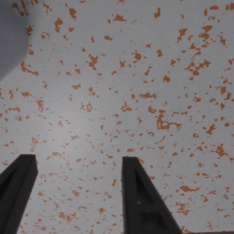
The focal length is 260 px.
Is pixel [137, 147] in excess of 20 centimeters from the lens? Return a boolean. true
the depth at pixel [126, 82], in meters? Approximately 0.289 meters.
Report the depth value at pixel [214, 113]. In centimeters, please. Looks like 30.1 centimeters.
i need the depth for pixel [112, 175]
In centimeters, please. Somewhere near 37.2 centimeters.
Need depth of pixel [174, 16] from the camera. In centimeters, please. I'd say 24.6 centimeters.
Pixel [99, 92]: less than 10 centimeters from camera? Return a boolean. false
